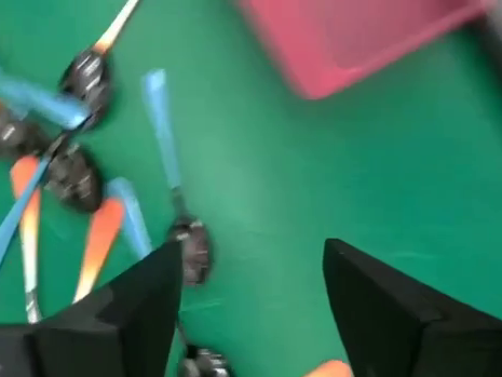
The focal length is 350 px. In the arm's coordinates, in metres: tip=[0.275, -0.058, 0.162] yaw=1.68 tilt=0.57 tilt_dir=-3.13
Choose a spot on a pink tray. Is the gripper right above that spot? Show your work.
Pink tray: pixel (334, 39)
Going straight down, the gripper lands at: (216, 264)
Error right in the picture ≈ 0.103 m
Error up in the picture ≈ 0.197 m
Picture right, in the arm's axes = (cos(yaw), sin(yaw)) = (cos(1.68), sin(1.68)) = (-0.109, 0.994)
Picture up, in the arm's axes = (-sin(yaw), cos(yaw)) = (-0.994, -0.109)
Move = error right × picture right + error up × picture up = 0.103 × (-0.109, 0.994) + 0.197 × (-0.994, -0.109) = (-0.207, 0.081) m
Target = tip + move = (0.275, -0.058) + (-0.207, 0.081) = (0.068, 0.023) m
Distance to move = √((-0.207)² + 0.081²) = 0.222 m
Lined up (within 0.02 m)? 0.222 ≥ 0.02, so no
